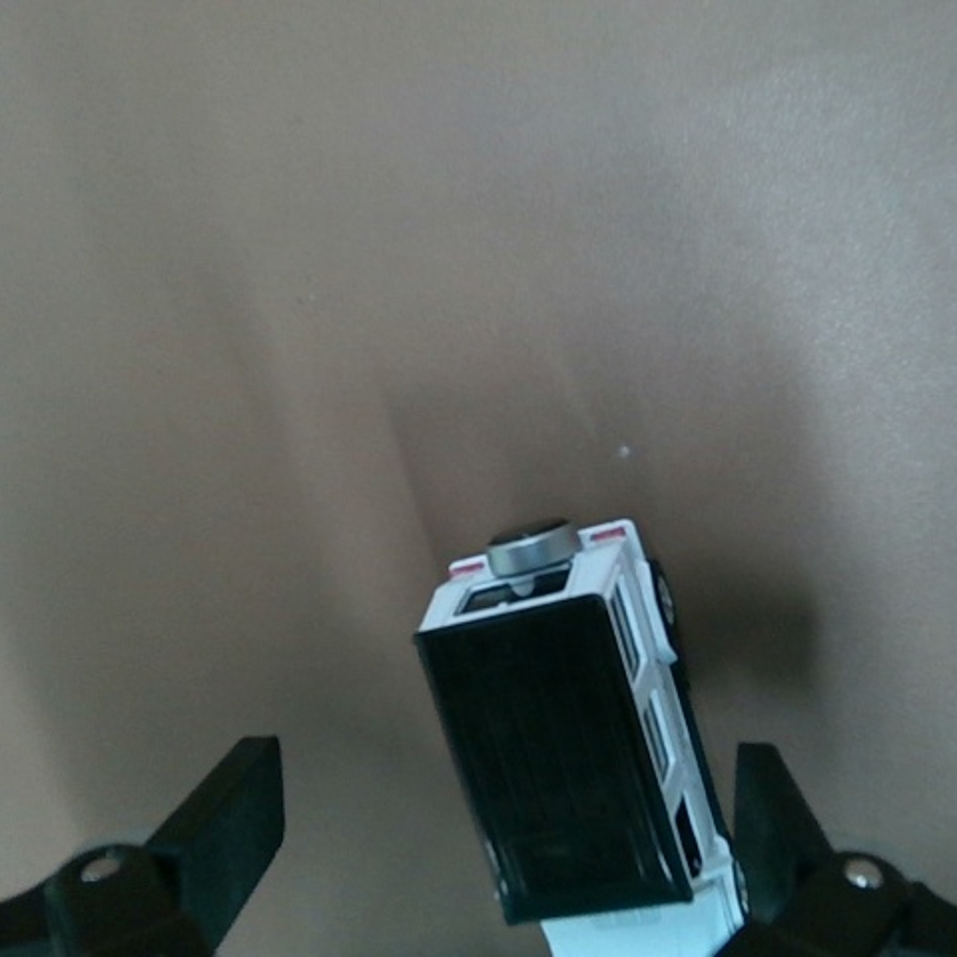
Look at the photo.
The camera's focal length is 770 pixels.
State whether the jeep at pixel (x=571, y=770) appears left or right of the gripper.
right

